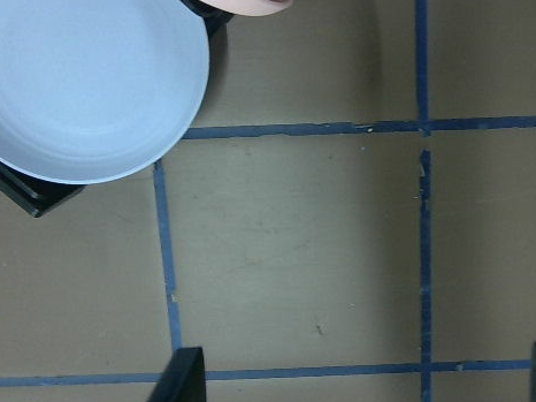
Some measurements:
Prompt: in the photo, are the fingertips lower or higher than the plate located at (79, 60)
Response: The fingertips are lower in the photo.

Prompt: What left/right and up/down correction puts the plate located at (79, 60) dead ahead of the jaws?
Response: Move 0.214 meters left and 0.113 meters up.

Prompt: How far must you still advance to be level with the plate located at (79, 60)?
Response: 0.291 meters or so.

